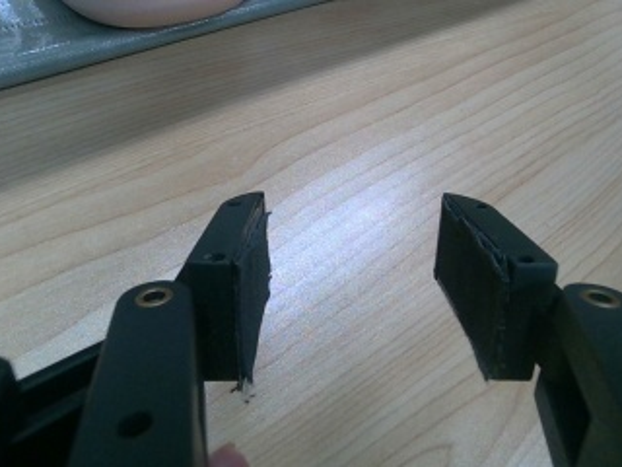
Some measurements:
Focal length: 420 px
- Of the surface at (434, 376) and the surface at (152, 318), which has the smaller depth?
[A] the surface at (152, 318)
[B] the surface at (434, 376)
- A
- Please estimate how far the surface at (348, 106) lies from the surface at (430, 432).
[A] 23.7 centimetres
[B] 14.0 centimetres
- B
- please estimate depth for the surface at (92, 364)
[A] 3.4 centimetres
[B] 0.8 centimetres
[C] 7.0 centimetres
[D] 1.6 centimetres
- C
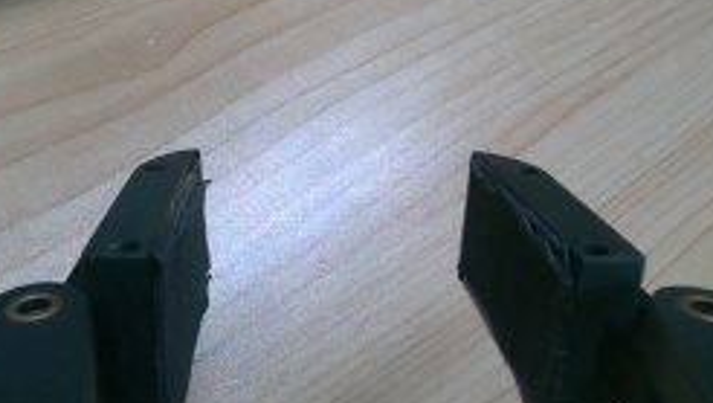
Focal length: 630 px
- Of the surface at (494, 352) and the surface at (569, 381), which has the smaller depth?
[A] the surface at (569, 381)
[B] the surface at (494, 352)
- A
- Please estimate how far the surface at (569, 381) lies from the surface at (665, 398).
- 1.5 centimetres
- please estimate depth for the surface at (665, 398)
[A] 3.6 centimetres
[B] 1.9 centimetres
[C] 6.8 centimetres
- C
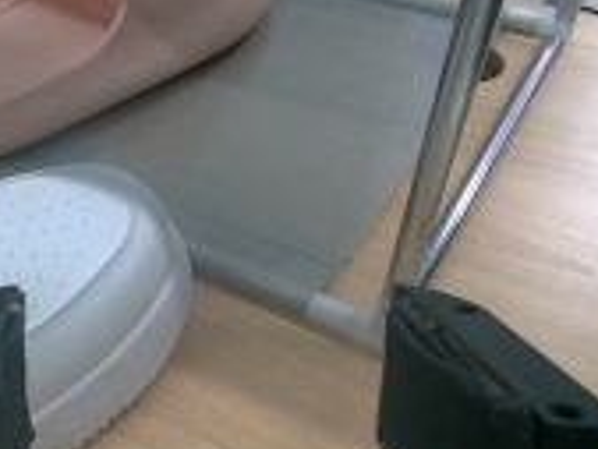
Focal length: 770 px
- Of the surface at (175, 270) and the surface at (408, 157), which has the smaller depth?
[A] the surface at (175, 270)
[B] the surface at (408, 157)
- A
- Please estimate how far the surface at (118, 337) lies from the surface at (26, 206).
[A] 34.4 centimetres
[B] 18.5 centimetres
[C] 10.0 centimetres
[D] 5.4 centimetres
- D
- please estimate depth for the surface at (532, 203)
[A] 11.9 centimetres
[B] 36.1 centimetres
[C] 24.9 centimetres
[D] 17.2 centimetres
- B
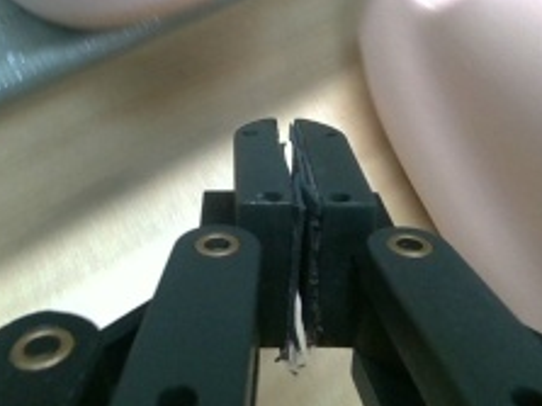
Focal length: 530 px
- Please estimate how far the surface at (404, 23) lies from the surface at (504, 164).
[A] 1.2 centimetres
[B] 2.3 centimetres
[C] 4.4 centimetres
- C
- please estimate depth for the surface at (110, 300)
[A] 5.8 centimetres
[B] 12.7 centimetres
- B
